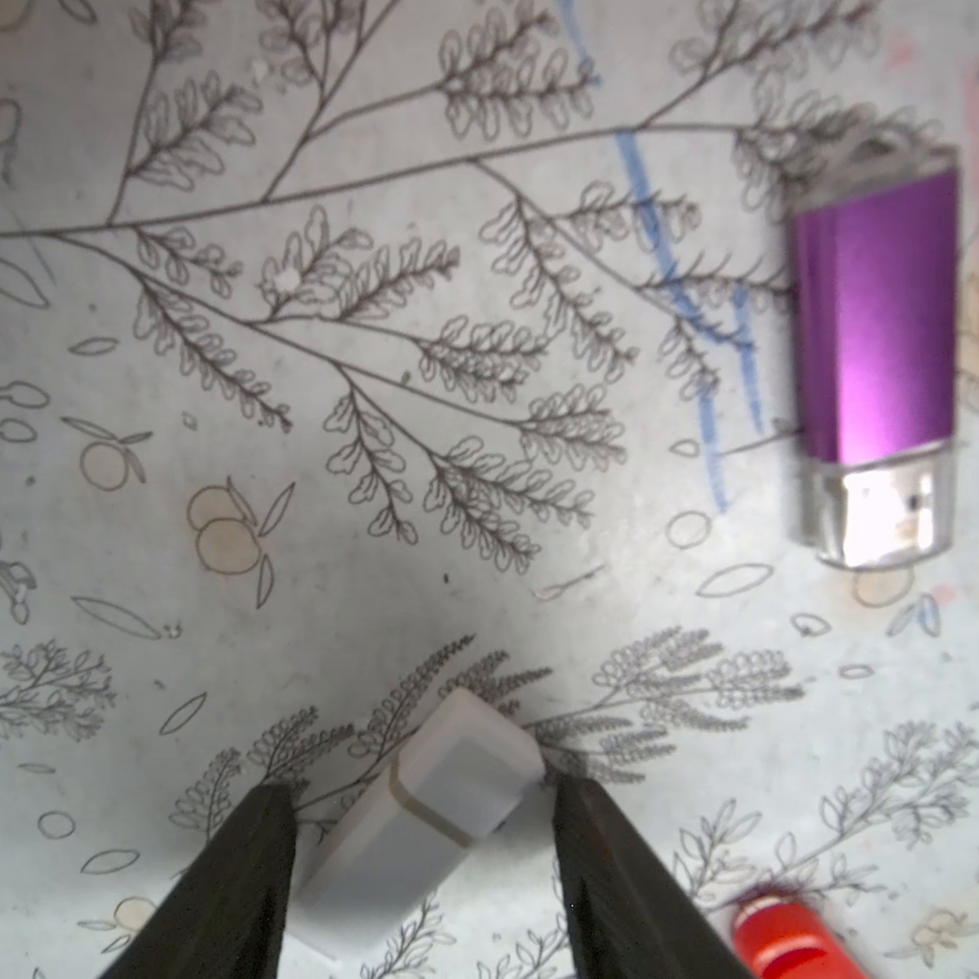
- my fingertips and the purple flash drive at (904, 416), less than 0.05 m apart? Format: JSON
- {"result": false}
